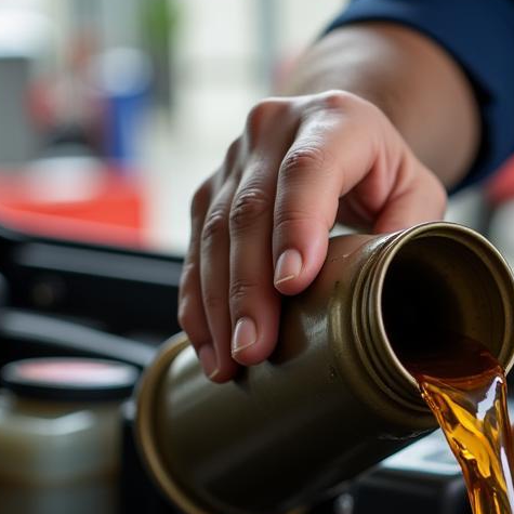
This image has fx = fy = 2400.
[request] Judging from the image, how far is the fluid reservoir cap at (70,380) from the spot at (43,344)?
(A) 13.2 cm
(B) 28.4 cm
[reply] A
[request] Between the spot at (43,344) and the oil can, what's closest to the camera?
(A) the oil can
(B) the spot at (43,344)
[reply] A
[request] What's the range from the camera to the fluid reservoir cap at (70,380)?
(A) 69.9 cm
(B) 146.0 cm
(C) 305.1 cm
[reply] B
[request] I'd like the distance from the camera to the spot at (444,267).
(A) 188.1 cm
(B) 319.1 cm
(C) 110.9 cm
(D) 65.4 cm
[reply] C
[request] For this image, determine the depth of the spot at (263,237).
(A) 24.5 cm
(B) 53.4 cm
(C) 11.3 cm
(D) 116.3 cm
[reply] D
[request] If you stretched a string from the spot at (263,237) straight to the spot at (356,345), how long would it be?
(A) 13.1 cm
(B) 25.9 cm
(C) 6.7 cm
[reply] A
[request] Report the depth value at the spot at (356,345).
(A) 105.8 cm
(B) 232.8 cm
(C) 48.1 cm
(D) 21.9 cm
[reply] A
